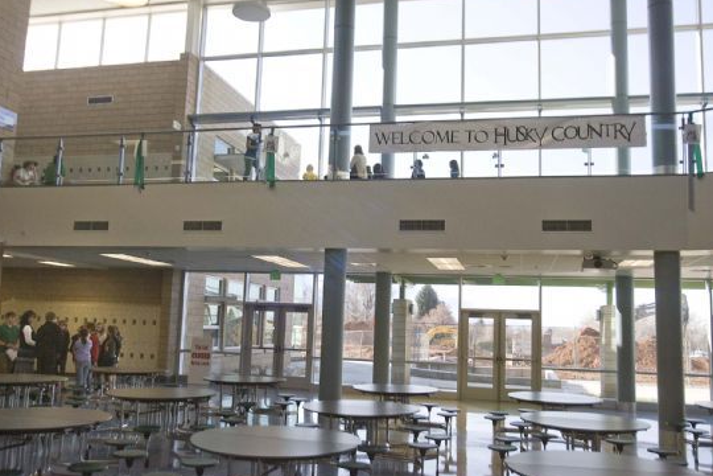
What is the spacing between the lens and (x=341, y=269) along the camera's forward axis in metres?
11.5

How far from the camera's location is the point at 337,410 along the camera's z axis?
8020 mm

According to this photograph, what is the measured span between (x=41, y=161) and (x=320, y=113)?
22.9 feet

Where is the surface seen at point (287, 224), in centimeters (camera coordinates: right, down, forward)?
(-121, -24, 1138)

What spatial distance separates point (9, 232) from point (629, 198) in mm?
11306

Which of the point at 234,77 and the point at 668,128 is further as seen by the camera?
the point at 234,77

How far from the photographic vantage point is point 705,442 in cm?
845

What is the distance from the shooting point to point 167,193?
39.3ft

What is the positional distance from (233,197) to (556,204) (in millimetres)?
5525

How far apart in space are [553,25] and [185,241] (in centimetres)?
1088

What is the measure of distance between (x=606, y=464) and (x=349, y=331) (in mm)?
12304

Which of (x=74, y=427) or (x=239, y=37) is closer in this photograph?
(x=74, y=427)

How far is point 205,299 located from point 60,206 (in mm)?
5945

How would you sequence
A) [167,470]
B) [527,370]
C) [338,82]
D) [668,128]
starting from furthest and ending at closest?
[527,370] → [338,82] → [668,128] → [167,470]

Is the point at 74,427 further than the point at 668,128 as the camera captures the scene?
No

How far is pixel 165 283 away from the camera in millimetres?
16828

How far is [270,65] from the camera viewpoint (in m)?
18.0

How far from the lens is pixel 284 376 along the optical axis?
1739cm

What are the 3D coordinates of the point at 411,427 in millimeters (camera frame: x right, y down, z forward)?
(694, 2404, 8355)

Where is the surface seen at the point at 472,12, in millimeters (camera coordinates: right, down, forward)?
(3028, -5905, 17153)

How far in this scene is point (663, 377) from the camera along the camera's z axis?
10.5 metres

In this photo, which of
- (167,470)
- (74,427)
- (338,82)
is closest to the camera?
(74,427)

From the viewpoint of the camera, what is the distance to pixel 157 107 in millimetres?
17235
